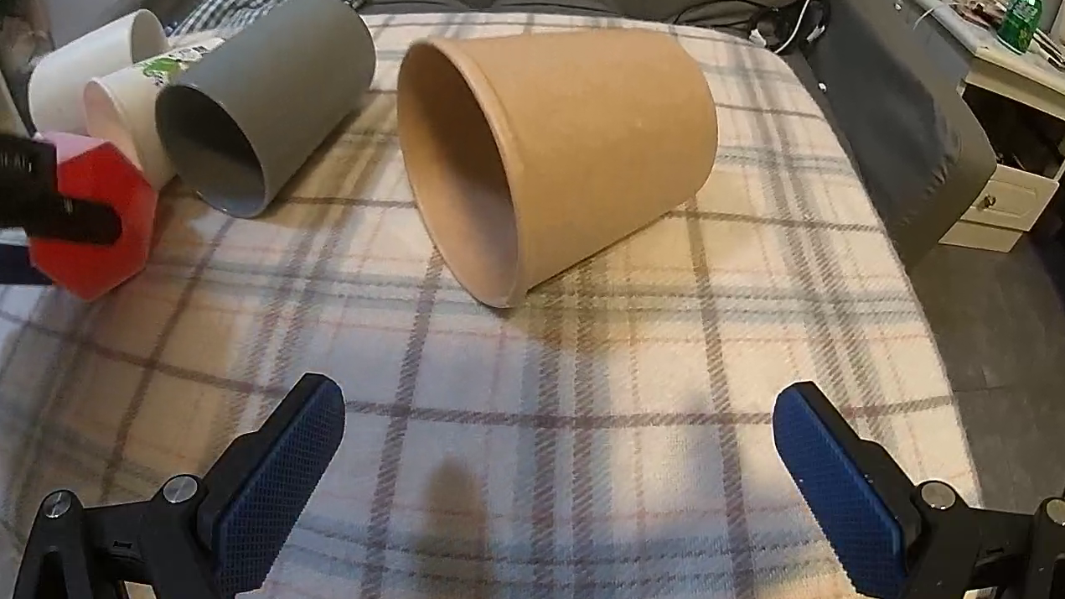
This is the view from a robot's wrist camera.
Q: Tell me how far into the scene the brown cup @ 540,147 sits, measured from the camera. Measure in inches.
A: 5.1 inches
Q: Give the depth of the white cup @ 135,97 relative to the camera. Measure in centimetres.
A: 17.0 centimetres
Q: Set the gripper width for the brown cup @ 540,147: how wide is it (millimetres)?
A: 72 millimetres
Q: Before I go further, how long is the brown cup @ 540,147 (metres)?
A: 0.116 metres
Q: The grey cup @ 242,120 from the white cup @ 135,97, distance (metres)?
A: 0.078 metres
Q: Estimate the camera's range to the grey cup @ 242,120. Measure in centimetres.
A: 16.4 centimetres
